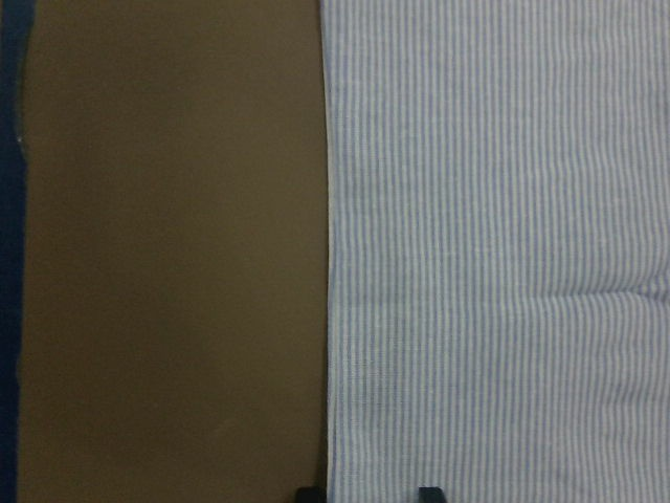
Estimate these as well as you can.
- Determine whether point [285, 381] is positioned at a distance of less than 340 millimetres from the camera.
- yes
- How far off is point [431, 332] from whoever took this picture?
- 158 millimetres
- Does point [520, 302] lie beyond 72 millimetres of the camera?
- yes
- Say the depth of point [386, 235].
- 157 millimetres
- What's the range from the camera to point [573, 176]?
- 160 millimetres
